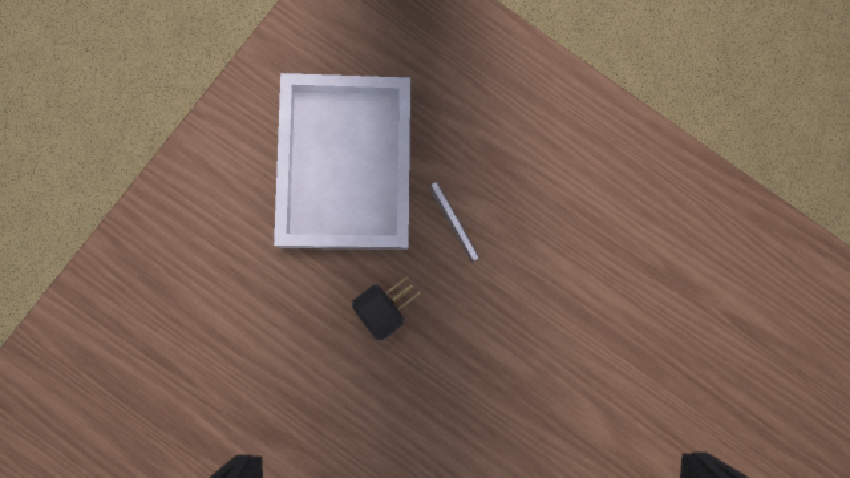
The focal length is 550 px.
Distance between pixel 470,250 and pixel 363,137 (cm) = 10.7
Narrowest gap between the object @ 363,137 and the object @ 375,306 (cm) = 1.9
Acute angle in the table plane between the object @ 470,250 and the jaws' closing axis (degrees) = 61
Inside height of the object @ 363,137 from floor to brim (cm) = 1.1
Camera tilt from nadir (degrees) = 7
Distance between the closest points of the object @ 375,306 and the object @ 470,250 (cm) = 4.3
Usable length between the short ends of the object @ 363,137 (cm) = 10.0
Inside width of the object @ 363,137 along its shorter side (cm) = 7.2
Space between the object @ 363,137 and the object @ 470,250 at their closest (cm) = 1.4
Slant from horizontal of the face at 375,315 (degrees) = 0
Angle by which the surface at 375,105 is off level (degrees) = 0
